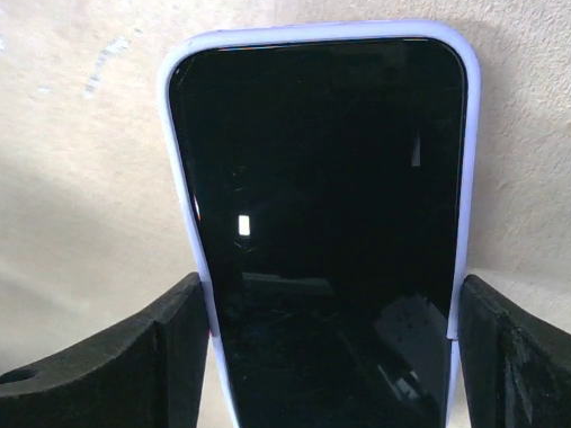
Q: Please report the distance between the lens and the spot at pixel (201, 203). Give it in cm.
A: 12.7 cm
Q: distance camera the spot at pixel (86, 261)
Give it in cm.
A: 23.0 cm
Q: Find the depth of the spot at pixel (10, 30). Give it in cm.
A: 18.5 cm
